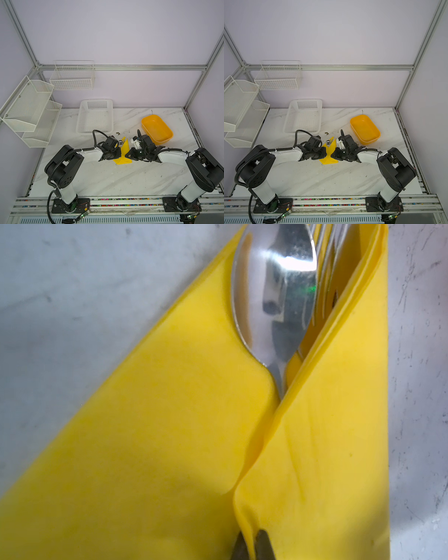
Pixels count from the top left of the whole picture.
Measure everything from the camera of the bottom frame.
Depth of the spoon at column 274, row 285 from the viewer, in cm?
Close to 8.1 centimetres.

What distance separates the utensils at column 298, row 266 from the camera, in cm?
I'd say 8.2 centimetres.

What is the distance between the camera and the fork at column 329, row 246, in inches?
Close to 3.7 inches.

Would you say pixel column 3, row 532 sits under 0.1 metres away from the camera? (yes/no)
yes

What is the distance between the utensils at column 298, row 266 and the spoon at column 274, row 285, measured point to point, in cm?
Around 1.1 centimetres, point to point.

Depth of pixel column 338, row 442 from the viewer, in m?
0.097 metres or so.

